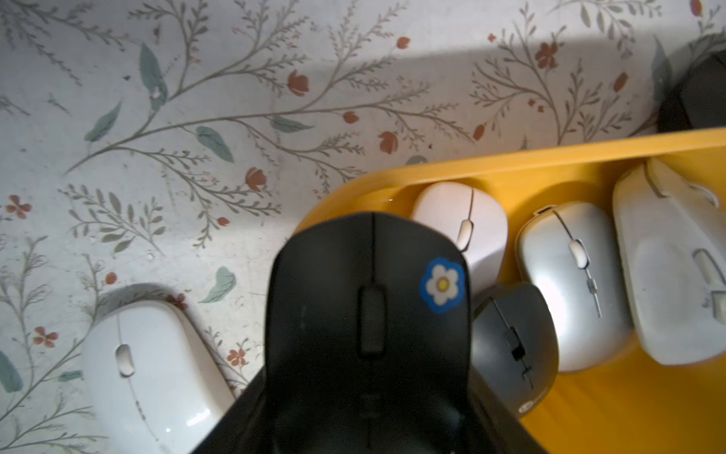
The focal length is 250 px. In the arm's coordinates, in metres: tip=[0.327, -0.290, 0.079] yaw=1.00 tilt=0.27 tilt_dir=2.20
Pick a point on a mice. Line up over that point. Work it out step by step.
Mice: pixel (160, 394)
Going straight down, the gripper lands at: (351, 287)
Gap right in the image ≈ -0.106 m
Gap up in the image ≈ -0.043 m
Image right, in the arm's axes = (cos(yaw), sin(yaw)) = (cos(1.00), sin(1.00)) = (0.540, 0.841)
Image up, in the arm's axes = (-sin(yaw), cos(yaw)) = (-0.841, 0.540)
Move = gap right × image right + gap up × image up = -0.106 × (0.540, 0.841) + (-0.043) × (-0.841, 0.540) = (-0.021, -0.112) m
New position = tip + move = (0.327, -0.290) + (-0.021, -0.112) = (0.306, -0.402) m
Length of the move = √((-0.021)² + (-0.112)²) = 0.114 m
Lined up already (within 0.02 m)? 0.114 ≥ 0.02, so no
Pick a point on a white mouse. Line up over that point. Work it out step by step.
White mouse: pixel (462, 213)
Going straight down, the gripper lands at: (351, 287)
Gap right in the image ≈ 0.048 m
Gap up in the image ≈ 0.050 m
Image right, in the arm's axes = (cos(yaw), sin(yaw)) = (cos(1.00), sin(1.00)) = (0.540, 0.841)
Image up, in the arm's axes = (-sin(yaw), cos(yaw)) = (-0.841, 0.540)
Move = gap right × image right + gap up × image up = 0.048 × (0.540, 0.841) + 0.050 × (-0.841, 0.540) = (-0.016, 0.067) m
New position = tip + move = (0.327, -0.290) + (-0.016, 0.067) = (0.311, -0.223) m
Length of the move = √((-0.016)² + 0.067²) = 0.069 m
Lined up already (within 0.02 m)? 0.069 ≥ 0.02, so no
